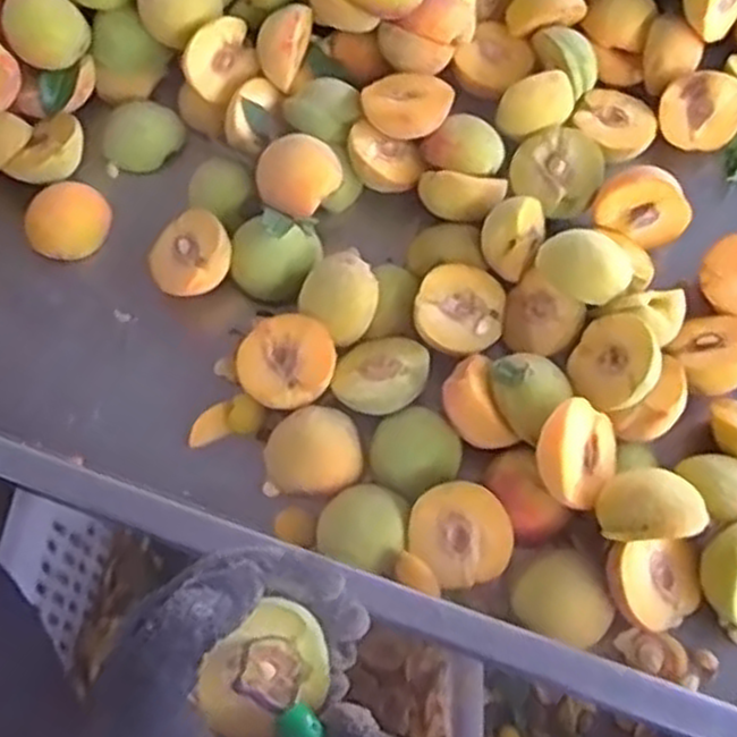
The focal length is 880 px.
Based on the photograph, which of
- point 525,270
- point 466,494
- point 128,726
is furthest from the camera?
point 525,270

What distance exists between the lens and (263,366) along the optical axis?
568 millimetres

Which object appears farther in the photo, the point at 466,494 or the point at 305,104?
the point at 305,104

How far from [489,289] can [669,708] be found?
0.274 m

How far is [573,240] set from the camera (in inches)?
21.44

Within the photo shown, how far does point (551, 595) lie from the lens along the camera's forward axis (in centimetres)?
50.6

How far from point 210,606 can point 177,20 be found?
44.3 cm

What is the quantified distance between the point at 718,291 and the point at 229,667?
398 millimetres

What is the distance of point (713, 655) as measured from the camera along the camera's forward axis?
1.665 ft

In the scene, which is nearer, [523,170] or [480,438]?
[480,438]

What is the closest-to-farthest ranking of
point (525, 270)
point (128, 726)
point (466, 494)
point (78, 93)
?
1. point (128, 726)
2. point (466, 494)
3. point (525, 270)
4. point (78, 93)

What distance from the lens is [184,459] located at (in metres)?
0.577

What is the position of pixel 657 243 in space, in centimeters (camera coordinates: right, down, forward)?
(20.5, -8.9, 61.3)

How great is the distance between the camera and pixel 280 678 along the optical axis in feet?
1.325

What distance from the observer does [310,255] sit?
1.968 feet

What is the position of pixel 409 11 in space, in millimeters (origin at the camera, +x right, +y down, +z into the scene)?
(30, -258, 626)

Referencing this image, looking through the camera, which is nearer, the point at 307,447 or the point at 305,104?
the point at 307,447

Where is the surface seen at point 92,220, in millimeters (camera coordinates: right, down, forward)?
(-200, -108, 641)

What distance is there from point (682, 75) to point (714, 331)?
20.9 cm

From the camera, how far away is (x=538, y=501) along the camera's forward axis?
1.726 feet

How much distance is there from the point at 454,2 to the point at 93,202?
0.304 meters

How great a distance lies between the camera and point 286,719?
1.261ft

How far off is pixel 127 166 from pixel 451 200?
0.832 ft
